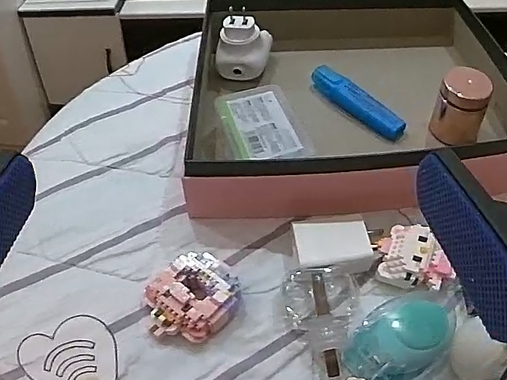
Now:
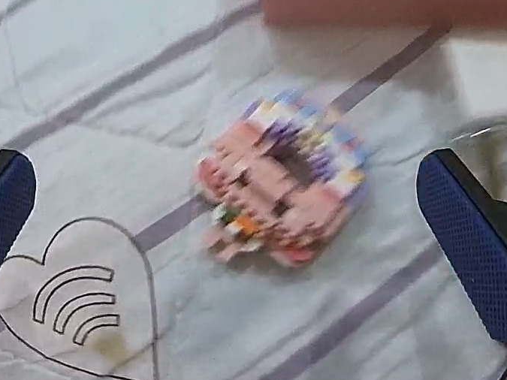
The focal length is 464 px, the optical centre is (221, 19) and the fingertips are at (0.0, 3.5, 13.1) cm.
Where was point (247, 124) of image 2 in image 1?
[172, 266]
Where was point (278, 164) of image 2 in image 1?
[186, 286]
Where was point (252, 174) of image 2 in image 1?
[172, 291]
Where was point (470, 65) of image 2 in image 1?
[307, 236]
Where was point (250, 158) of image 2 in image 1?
[171, 283]
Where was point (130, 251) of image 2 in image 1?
[104, 333]
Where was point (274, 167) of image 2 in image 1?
[184, 287]
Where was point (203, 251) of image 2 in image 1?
[146, 333]
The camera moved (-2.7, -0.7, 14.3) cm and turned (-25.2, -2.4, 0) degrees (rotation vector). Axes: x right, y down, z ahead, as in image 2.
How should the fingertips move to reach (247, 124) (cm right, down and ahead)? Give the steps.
Match in image 1: (172, 266)
Lens distortion: too large to triangulate
Depth by eye ≈ 15.3 cm
Right of the camera = (x - centre x) × depth / focal length = (247 - 221) × 15.3 / 464 = 0.9 cm
Down from the camera = (y - centre y) × depth / focal length = (124 - 19) × 15.3 / 464 = 3.5 cm
From the fingertips = (right, down, depth) - fingertips = (0.9, 3.5, 15.3) - (0.0, 3.5, 13.1) = (0.9, 0.0, 2.2) cm
Would the fingertips close on that exact spot? no
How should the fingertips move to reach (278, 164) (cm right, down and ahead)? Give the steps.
Match in image 1: (186, 286)
Lens distortion: too large to triangulate
Depth by eye ≈ 14.3 cm
Right of the camera = (x - centre x) × depth / focal length = (278 - 221) × 14.3 / 464 = 1.8 cm
Down from the camera = (y - centre y) × depth / focal length = (164 - 19) × 14.3 / 464 = 4.5 cm
From the fingertips = (right, down, depth) - fingertips = (1.8, 4.5, 14.3) - (0.0, 3.5, 13.1) = (1.8, 1.0, 1.2) cm
Would the fingertips close on that exact spot? maybe
